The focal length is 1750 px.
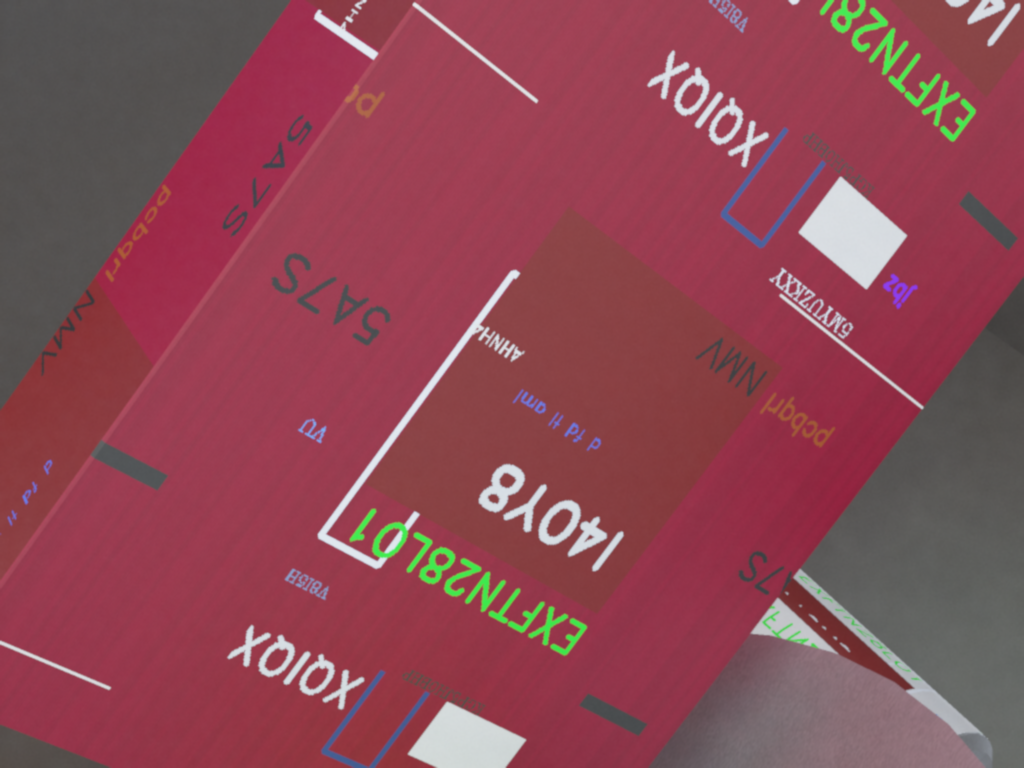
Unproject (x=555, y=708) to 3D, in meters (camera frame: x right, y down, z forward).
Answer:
(0.012, 0.087, 0.470)

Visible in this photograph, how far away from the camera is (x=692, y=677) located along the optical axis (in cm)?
48.7

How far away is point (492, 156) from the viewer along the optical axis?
0.393 meters

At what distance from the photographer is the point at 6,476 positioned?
40.7 cm

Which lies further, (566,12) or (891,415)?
(891,415)

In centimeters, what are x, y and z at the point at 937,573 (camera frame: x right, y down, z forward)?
(17.5, 7.8, 72.0)

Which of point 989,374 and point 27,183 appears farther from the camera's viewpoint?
point 27,183

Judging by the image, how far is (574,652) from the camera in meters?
0.465

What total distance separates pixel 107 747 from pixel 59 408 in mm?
81

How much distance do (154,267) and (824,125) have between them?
16.5cm

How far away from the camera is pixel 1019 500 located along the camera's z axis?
2.415ft

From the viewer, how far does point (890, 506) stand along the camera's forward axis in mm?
747

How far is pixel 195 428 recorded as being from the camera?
15.30 inches

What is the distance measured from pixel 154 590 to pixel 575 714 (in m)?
0.130

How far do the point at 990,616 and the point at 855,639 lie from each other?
10.0 centimetres

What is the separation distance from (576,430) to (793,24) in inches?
4.36

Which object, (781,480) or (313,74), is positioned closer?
(313,74)

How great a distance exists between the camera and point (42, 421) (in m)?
0.407

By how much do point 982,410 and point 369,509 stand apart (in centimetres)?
42.8

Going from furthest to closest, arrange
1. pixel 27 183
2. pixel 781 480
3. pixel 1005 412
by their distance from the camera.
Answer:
pixel 27 183, pixel 1005 412, pixel 781 480

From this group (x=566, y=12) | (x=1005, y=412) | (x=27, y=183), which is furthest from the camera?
(x=27, y=183)

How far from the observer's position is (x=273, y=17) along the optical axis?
102.9 centimetres

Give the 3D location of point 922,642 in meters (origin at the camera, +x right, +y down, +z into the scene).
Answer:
(0.164, 0.103, 0.700)
